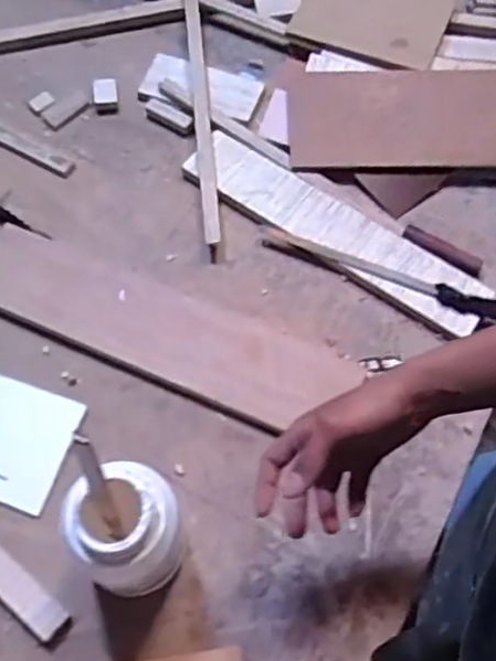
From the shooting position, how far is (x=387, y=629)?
0.673 metres

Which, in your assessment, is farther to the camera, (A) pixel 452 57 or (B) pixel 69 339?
(A) pixel 452 57

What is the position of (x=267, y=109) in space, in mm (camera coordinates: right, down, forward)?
(26, -293, 925)

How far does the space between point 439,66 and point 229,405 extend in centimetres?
54.3

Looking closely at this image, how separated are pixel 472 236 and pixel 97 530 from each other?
566 mm

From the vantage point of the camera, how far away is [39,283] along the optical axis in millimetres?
801

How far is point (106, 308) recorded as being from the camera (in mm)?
789

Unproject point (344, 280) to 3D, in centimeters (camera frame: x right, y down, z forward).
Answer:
(11.4, -5.9, 83.4)

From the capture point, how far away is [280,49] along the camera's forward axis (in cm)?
99.6

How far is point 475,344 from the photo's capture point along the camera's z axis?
0.530 meters

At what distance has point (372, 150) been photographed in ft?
2.925

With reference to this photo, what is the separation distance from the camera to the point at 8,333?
79.4cm

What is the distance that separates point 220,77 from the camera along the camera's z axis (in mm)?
954

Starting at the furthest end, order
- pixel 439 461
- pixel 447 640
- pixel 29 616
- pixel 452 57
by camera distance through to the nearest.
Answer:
pixel 452 57 > pixel 439 461 > pixel 29 616 > pixel 447 640

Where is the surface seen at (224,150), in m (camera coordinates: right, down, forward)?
(-0.030, -0.230, 0.888)

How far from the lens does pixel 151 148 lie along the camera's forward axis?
911 millimetres

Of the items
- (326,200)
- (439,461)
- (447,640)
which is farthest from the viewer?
(326,200)

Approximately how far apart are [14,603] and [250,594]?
22.0 cm

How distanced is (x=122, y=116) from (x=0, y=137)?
16.2cm

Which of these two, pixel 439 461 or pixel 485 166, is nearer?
pixel 439 461

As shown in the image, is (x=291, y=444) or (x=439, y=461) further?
(x=439, y=461)

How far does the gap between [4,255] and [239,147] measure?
0.321 m

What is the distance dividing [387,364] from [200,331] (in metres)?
0.212
